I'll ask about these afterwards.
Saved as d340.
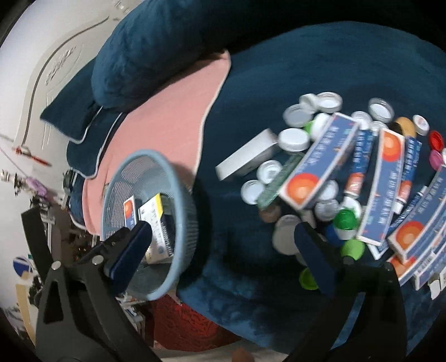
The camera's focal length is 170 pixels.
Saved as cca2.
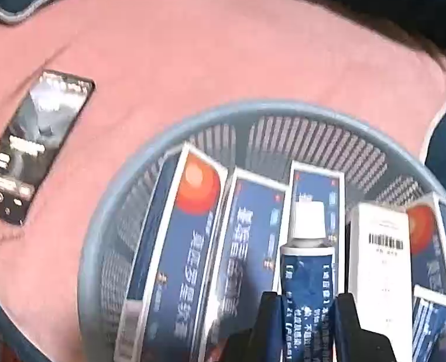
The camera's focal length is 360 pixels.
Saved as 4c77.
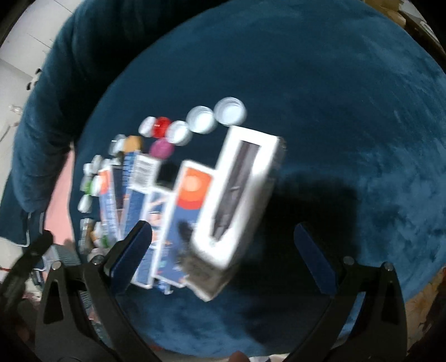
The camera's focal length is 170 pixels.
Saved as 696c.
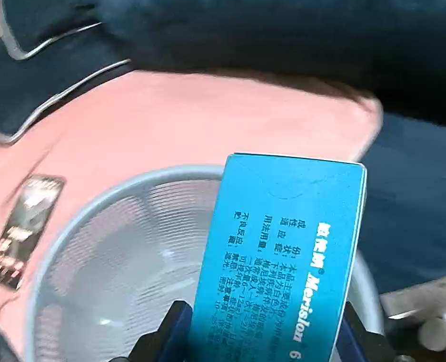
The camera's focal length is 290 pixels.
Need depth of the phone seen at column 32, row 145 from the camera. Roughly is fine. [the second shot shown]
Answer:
The phone seen at column 32, row 145 sits about 298 mm away.
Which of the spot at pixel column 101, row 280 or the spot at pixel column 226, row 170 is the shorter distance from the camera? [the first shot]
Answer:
Looks like the spot at pixel column 101, row 280.
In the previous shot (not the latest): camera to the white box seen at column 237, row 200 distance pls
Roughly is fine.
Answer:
About 120 mm from the camera.
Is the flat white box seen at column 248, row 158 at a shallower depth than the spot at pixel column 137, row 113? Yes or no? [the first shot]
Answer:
Yes.
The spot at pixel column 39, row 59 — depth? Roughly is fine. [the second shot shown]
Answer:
344 mm from the camera.
